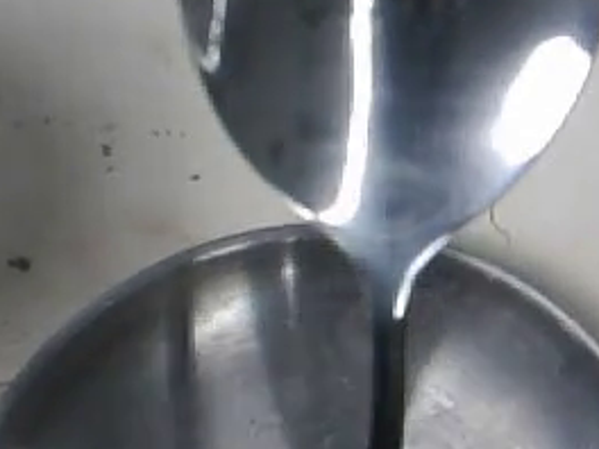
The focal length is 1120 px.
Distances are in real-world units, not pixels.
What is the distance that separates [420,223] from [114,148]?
8.88 inches

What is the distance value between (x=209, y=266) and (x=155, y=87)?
0.062 meters

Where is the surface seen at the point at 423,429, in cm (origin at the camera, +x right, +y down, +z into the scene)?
(3.4, 5.7, 30.9)

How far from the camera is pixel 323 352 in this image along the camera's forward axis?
30.2cm

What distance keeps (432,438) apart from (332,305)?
4.8cm

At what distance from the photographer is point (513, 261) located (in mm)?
324

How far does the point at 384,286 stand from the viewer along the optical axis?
114 millimetres

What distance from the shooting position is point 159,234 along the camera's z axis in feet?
1.057

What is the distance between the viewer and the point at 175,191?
325 mm

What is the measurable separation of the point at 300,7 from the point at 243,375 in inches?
8.12

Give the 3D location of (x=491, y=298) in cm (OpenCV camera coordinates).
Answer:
(5.3, 2.1, 30.7)

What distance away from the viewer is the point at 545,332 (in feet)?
1.006

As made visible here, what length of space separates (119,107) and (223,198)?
0.132 feet

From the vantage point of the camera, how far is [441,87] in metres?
0.109

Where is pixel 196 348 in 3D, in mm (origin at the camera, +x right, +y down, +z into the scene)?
(-28, 33, 305)

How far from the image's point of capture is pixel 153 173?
12.83 inches

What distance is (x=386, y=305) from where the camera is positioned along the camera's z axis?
0.375ft
